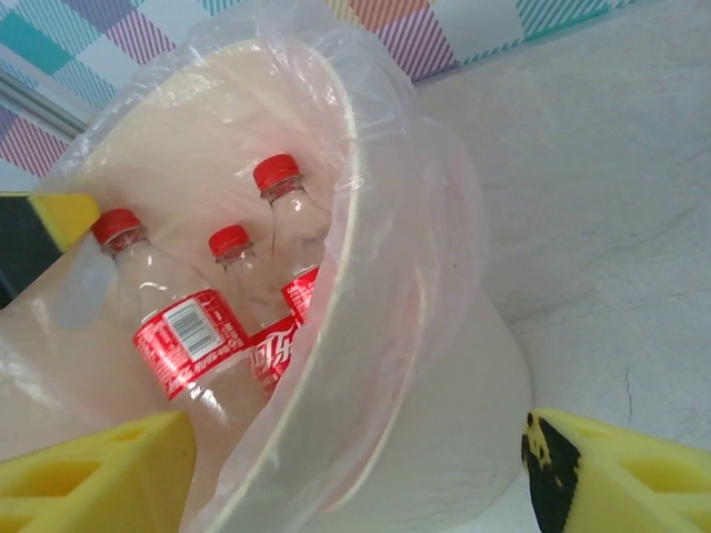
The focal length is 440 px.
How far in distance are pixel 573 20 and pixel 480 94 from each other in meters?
0.133

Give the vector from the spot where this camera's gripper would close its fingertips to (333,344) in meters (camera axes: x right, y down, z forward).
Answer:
(-0.006, -0.014, 0.024)

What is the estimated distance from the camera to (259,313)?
0.315m

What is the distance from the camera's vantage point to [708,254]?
328 mm

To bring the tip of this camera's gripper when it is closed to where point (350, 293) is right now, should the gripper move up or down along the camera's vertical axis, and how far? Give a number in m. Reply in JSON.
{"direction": "up", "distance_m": 0.028}

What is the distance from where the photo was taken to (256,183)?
29.1 cm

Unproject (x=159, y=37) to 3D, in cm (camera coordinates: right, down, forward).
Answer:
(-27.4, -33.1, 62.0)

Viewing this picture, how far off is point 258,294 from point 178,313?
70 mm

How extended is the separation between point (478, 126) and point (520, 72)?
7.9 cm

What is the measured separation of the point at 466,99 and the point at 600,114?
15.9cm

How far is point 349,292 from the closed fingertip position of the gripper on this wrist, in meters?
0.039

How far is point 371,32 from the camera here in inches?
22.12

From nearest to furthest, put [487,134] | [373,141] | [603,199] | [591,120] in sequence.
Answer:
[373,141], [603,199], [591,120], [487,134]

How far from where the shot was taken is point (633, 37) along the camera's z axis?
43.8 centimetres

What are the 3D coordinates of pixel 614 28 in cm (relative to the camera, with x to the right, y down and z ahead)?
(27.8, -25.2, 45.4)

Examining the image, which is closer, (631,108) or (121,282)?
(121,282)

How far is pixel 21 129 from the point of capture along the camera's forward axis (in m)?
0.765

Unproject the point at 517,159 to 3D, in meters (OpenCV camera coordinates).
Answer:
(0.175, -0.114, 0.455)

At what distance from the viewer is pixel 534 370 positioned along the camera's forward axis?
1.185 feet

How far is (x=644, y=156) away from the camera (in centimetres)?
38.3

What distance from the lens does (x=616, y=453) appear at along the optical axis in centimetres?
6.8

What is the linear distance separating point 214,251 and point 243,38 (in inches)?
5.69

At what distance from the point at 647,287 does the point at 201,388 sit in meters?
0.336

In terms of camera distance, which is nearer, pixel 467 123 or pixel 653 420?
pixel 653 420

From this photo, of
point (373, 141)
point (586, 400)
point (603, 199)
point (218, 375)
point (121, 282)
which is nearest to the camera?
point (373, 141)

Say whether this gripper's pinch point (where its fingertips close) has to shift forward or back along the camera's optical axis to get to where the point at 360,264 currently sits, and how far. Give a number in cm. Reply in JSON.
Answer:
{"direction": "forward", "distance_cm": 3.0}

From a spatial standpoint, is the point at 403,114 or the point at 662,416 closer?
the point at 403,114
